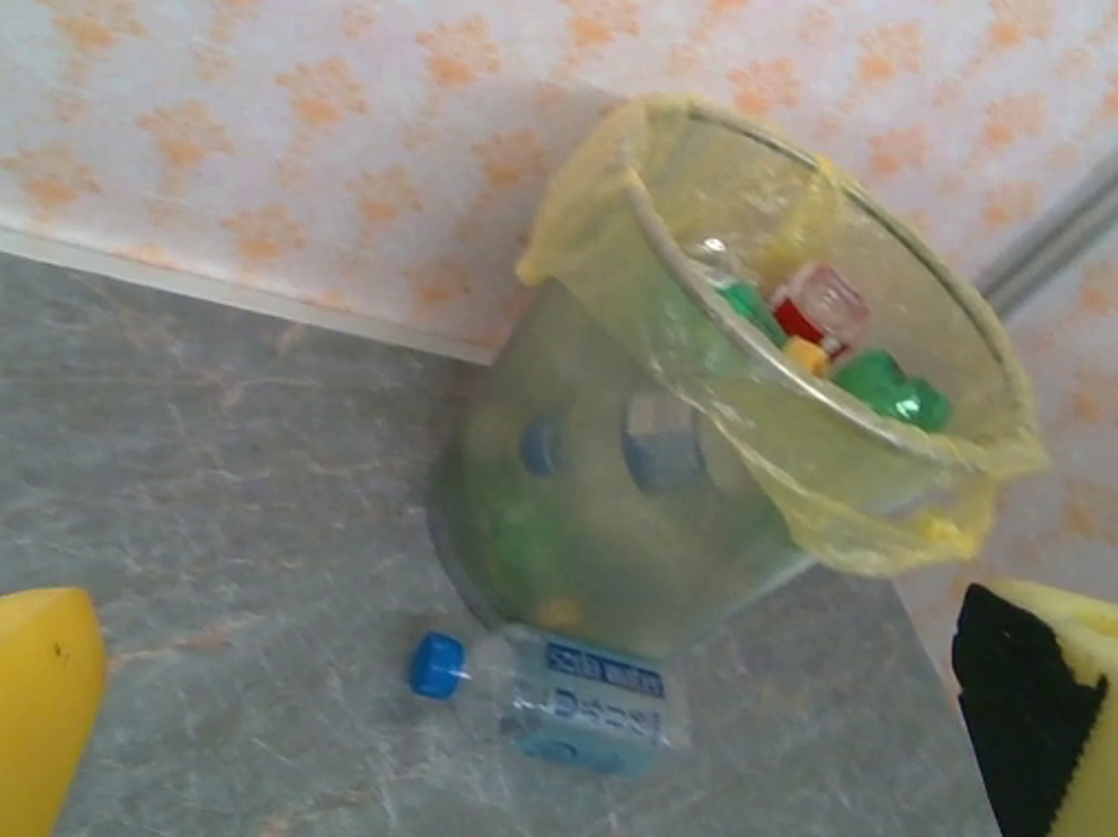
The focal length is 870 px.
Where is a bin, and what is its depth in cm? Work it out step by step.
Position in the image: (647, 470)
Edge pixels: (517, 330), (991, 516)
Apparent size = √((991 - 517)² + (516 - 330)²) = 509 px
Actual size ≈ 26.7 cm
Distance from the camera = focal length · actual size / apparent size = 870 · 26.7 / 509 = 45.6 cm
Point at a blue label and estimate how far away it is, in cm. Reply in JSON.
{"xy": [574, 660], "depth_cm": 48.4}
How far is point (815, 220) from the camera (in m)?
0.569
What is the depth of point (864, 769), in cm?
60.9
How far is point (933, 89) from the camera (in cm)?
65.4
